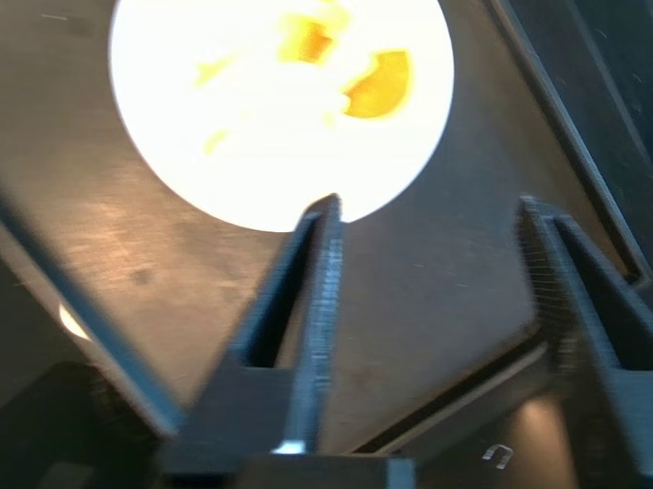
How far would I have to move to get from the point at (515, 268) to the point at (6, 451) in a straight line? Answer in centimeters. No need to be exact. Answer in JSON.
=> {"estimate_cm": 27}
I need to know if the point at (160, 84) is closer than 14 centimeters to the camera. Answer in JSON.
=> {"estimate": false}
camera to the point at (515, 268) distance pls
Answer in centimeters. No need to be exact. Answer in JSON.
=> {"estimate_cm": 25}
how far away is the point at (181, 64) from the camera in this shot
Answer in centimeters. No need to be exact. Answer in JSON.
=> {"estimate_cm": 22}
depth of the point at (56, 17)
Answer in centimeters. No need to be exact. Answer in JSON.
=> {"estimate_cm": 23}
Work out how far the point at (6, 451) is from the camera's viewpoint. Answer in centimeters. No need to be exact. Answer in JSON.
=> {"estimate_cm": 27}
